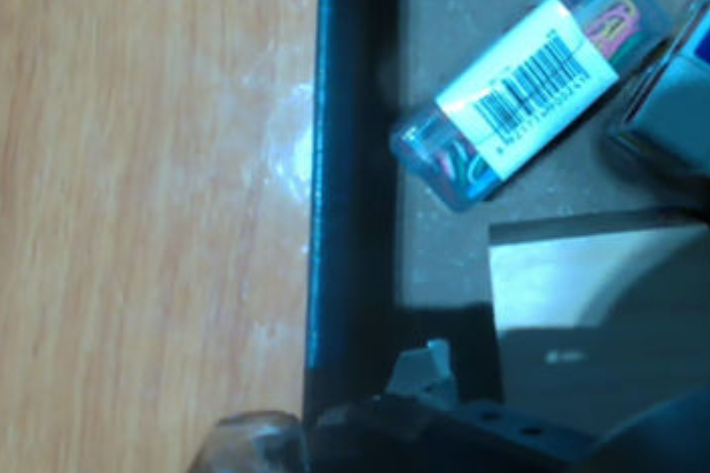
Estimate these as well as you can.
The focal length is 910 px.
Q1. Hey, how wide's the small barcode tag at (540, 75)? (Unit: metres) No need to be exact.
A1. About 0.03m.

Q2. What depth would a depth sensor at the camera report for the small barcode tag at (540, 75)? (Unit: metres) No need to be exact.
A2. About 0.20m.

